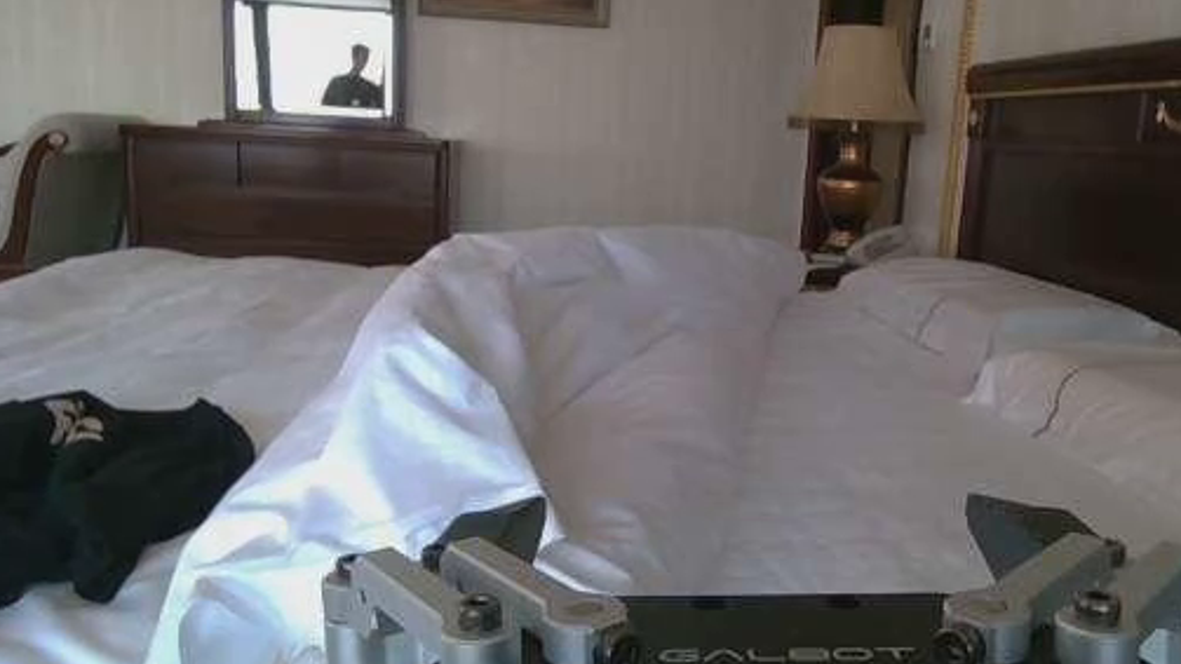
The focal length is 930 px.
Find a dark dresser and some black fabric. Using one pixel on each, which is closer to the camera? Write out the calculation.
Dark dresser: pixel (212, 186), depth ≈ 337.8 cm
Black fabric: pixel (71, 484), depth ≈ 71.4 cm
Depths: 71.4 < 337.8
Closer to the camera: black fabric
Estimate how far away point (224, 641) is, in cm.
43.8
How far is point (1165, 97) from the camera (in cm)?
173.8
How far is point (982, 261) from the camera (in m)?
2.46
